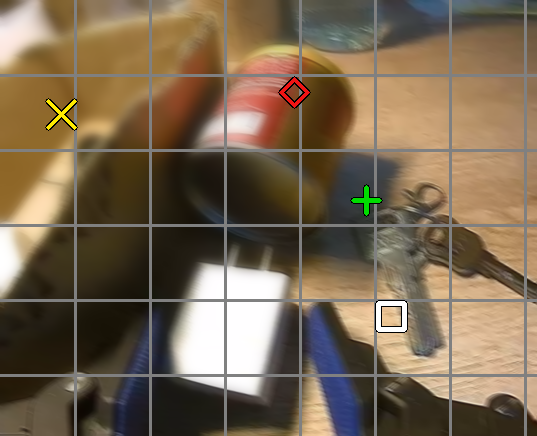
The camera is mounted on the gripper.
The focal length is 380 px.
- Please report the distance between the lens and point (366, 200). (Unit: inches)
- 6.4 in
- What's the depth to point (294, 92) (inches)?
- 5.2 in
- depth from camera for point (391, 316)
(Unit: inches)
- 5.1 in
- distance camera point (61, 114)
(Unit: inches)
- 8.0 in
